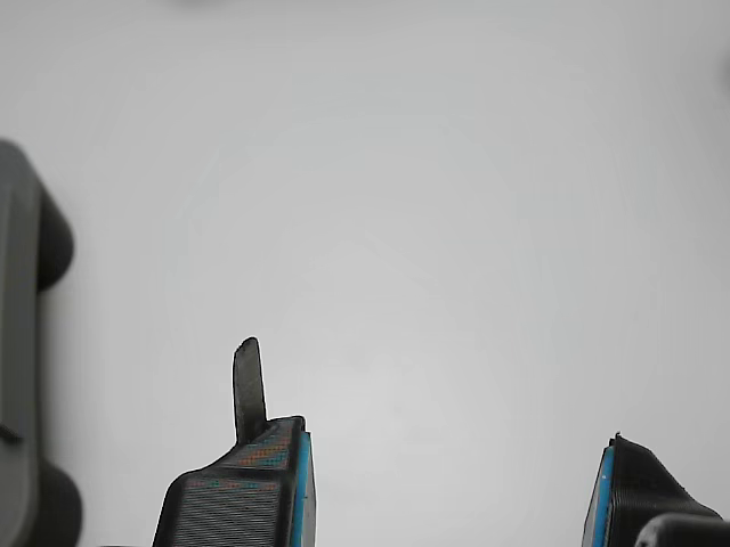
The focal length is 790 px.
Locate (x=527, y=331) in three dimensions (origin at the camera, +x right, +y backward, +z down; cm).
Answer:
(5.8, -30.1, 1.5)

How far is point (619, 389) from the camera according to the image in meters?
0.290

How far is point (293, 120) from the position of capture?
1.132 feet

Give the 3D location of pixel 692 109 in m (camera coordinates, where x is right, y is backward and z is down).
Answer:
(0.155, -0.348, -0.090)

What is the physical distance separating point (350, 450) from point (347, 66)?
181 mm

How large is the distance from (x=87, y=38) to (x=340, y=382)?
9.32 inches

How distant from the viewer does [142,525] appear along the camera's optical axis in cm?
26.6

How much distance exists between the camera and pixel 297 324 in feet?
0.995

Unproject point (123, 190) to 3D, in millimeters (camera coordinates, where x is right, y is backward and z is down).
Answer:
(-113, -331, -45)

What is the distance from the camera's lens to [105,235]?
0.322m

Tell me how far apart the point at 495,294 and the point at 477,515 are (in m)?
0.088

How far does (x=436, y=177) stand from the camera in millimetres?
331

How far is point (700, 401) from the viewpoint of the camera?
286 mm

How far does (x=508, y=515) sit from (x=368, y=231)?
0.416ft

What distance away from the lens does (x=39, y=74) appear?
0.365 m

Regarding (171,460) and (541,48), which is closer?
(171,460)

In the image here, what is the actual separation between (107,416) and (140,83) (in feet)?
0.549

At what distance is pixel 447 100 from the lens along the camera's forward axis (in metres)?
0.349

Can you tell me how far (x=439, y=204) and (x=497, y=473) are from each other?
11.4cm
